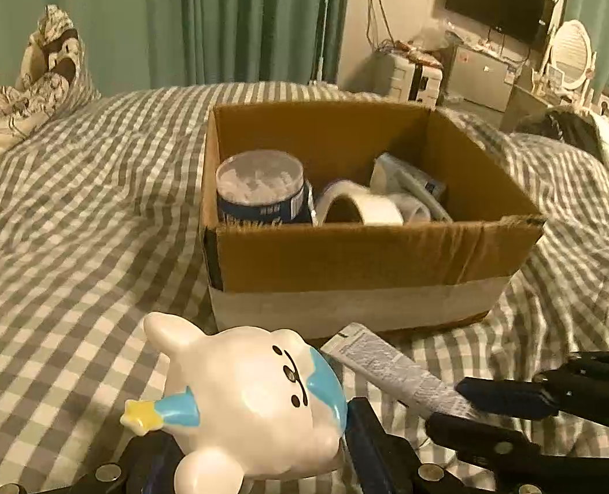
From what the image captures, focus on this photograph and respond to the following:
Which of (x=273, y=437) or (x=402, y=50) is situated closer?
(x=273, y=437)

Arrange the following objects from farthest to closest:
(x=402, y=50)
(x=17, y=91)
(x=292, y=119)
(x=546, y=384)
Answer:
(x=402, y=50) → (x=17, y=91) → (x=292, y=119) → (x=546, y=384)

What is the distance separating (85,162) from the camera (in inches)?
13.57

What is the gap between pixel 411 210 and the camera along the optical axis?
0.835 feet

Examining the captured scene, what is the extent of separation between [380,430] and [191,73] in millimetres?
2289

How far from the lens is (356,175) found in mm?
362

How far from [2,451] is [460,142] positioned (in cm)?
36.8

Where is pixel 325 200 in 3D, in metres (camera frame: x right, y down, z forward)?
(0.019, -0.043, 0.329)

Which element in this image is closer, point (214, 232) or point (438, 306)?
point (214, 232)

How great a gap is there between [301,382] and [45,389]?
0.108m

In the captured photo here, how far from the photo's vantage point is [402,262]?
18.7 cm

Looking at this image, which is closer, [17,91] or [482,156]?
[482,156]

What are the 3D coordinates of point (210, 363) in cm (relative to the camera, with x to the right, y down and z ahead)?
(-2.2, 2.7, 7.8)

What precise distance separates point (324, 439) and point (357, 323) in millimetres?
134

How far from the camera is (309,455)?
0.269 ft

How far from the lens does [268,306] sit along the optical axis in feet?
0.637

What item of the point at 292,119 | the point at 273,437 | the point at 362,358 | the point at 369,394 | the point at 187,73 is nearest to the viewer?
the point at 273,437

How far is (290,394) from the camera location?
81mm

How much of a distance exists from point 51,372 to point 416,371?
17.7 cm

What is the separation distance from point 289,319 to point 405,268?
7.3cm

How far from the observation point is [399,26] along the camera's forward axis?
179.1cm

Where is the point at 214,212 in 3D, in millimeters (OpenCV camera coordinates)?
(-49, -20, 194)

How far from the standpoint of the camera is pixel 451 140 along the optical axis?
0.303 m
